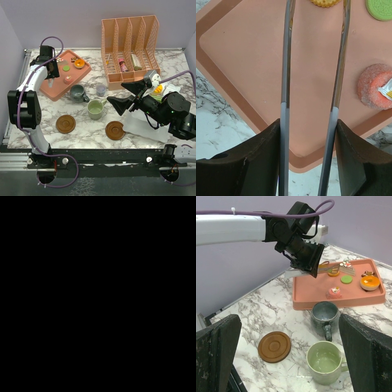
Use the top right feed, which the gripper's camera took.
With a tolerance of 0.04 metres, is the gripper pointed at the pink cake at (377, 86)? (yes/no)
No
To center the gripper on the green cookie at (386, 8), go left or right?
Right
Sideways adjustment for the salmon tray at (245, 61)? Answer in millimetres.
82 millimetres to the left
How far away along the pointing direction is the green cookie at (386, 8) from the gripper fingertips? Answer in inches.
5 inches
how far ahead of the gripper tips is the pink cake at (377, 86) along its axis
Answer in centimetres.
6 centimetres
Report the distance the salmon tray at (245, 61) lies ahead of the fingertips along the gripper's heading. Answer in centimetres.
10 centimetres
